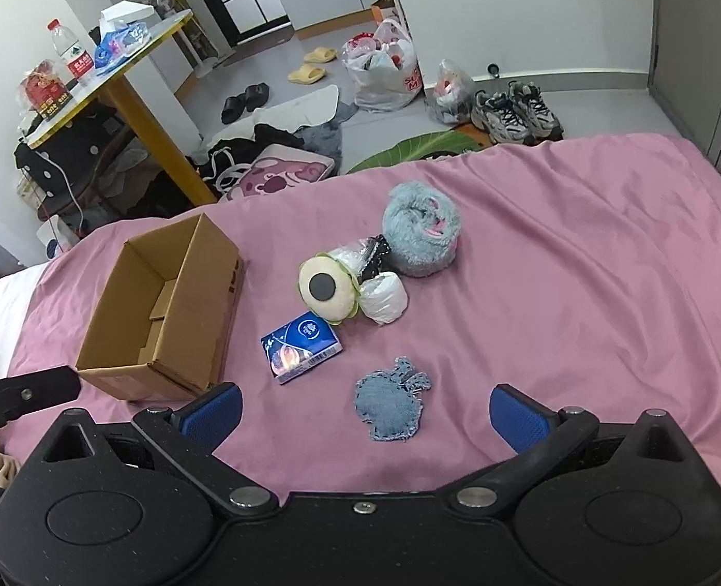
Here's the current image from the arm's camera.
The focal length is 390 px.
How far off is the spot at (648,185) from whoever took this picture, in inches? The range from the camera to the spot at (648,185) is 12.5 inches.
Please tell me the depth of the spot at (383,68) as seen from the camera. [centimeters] The depth of the spot at (383,68) is 112.2 centimeters.
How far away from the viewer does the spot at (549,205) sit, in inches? The range from the camera to the spot at (549,205) is 13.9 inches.
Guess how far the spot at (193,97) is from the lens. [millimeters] The camera sees the spot at (193,97) at a depth of 2128 millimeters.
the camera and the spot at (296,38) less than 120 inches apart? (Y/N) Y
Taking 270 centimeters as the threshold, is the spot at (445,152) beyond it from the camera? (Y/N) N
